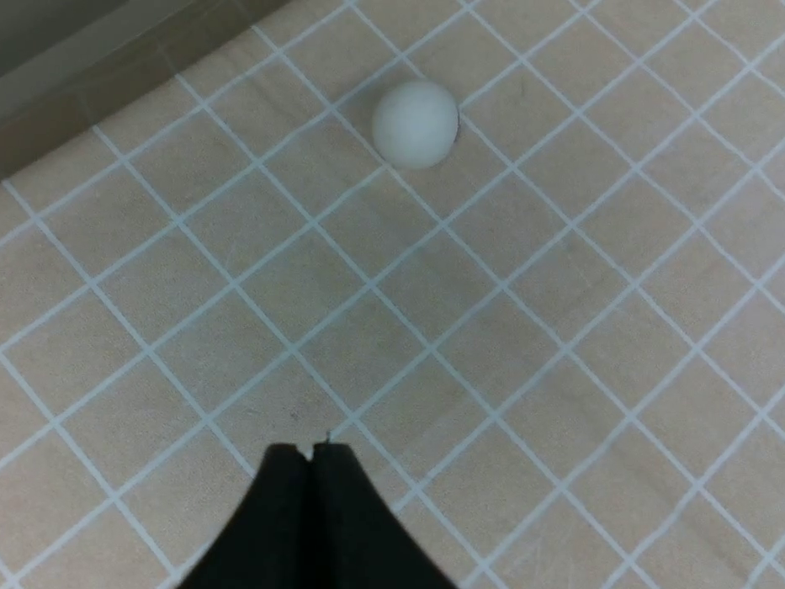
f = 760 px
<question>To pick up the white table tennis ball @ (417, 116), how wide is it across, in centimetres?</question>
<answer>About 3.8 cm</answer>
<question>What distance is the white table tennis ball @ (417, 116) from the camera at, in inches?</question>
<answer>About 13.2 in</answer>
